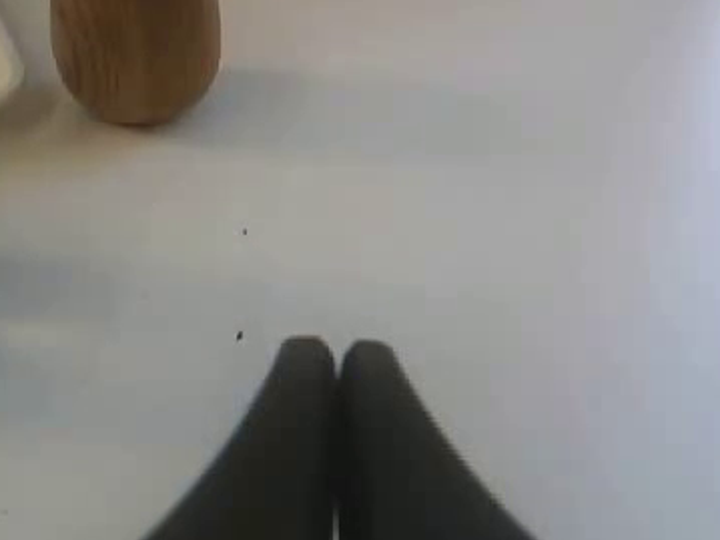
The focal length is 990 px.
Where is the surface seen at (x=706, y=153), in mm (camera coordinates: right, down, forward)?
(163, -55, 470)

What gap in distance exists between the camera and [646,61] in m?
0.54

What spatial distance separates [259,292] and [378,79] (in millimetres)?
174

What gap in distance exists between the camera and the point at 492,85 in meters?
0.51

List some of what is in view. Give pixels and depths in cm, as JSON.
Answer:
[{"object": "wooden cup", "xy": [135, 19], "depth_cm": 40.7}]

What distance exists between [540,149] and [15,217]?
23.7 cm

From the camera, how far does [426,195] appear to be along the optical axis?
431 millimetres

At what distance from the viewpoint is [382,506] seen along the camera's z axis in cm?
8.3

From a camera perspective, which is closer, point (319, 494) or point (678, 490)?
point (319, 494)

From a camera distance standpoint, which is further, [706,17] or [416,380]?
[706,17]

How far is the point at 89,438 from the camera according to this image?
0.32 meters

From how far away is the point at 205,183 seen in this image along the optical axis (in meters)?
0.43

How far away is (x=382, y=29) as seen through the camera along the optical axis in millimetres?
549

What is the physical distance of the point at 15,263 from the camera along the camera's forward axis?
380 mm

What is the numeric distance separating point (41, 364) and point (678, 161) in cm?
29.7

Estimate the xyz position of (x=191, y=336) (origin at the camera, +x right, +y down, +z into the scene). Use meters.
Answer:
(-0.061, 0.024, 0.357)

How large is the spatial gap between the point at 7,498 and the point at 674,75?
39.2cm

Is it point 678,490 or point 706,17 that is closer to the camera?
point 678,490
